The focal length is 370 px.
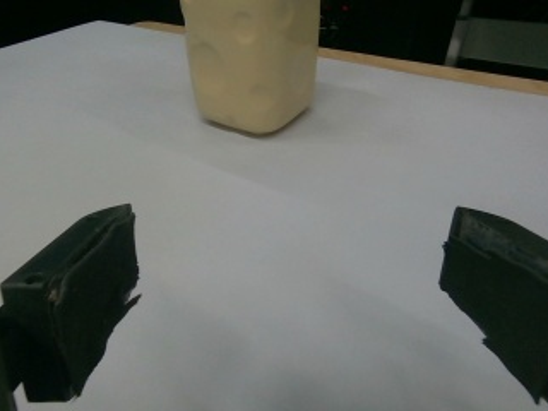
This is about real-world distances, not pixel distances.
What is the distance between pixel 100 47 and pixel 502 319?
0.559 m

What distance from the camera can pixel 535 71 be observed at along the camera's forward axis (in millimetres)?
1456

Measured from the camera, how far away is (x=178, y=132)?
303 mm

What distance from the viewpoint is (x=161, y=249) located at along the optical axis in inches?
7.92

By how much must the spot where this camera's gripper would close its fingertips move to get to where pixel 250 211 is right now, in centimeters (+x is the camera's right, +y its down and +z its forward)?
(-1.6, -0.3, 11.2)

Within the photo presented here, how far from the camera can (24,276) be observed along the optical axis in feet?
0.199

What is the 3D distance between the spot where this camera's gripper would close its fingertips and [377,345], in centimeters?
8.1

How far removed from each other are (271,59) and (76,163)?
6.36 inches

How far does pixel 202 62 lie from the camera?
0.272 m

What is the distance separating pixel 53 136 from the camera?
0.301 m

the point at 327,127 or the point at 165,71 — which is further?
the point at 165,71

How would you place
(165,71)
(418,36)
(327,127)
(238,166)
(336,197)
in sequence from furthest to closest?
(418,36) > (165,71) > (327,127) > (238,166) > (336,197)

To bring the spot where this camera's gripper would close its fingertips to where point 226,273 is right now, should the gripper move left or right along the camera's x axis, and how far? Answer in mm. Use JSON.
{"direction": "left", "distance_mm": 26}

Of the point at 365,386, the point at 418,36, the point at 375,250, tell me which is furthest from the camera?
the point at 418,36

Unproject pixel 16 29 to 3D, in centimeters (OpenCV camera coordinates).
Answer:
(-49.9, -34.0, 68.4)

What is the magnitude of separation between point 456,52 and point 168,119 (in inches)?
60.33

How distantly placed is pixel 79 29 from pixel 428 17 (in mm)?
1383

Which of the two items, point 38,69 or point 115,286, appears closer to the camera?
point 115,286

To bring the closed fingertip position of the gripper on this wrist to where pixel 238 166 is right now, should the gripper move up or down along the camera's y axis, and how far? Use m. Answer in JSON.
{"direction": "up", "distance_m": 0.034}

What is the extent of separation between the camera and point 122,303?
84 mm

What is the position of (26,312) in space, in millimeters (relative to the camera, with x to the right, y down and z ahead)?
(-41, 18, 59)

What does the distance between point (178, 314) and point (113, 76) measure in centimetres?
33.9

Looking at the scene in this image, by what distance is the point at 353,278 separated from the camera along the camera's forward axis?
0.186 metres

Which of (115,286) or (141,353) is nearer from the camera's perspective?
(115,286)

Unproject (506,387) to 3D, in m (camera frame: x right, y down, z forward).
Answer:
(0.087, 0.069, 0.146)

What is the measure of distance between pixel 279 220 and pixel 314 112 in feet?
0.477

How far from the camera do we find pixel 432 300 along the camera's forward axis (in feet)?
0.578
